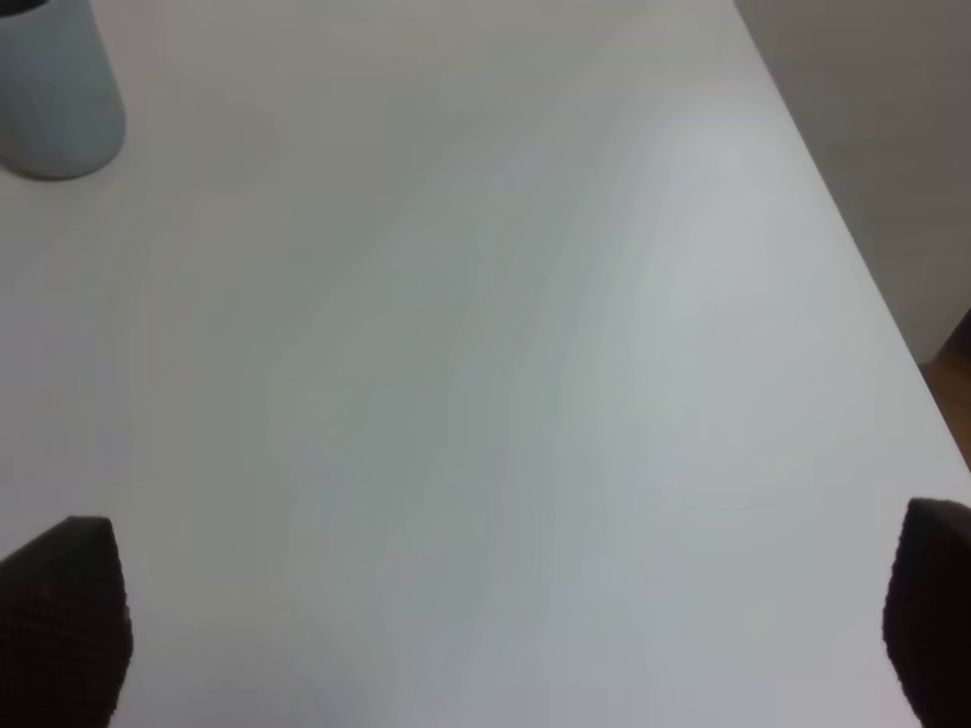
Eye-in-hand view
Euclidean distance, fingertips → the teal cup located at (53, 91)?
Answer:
roughly 363 mm
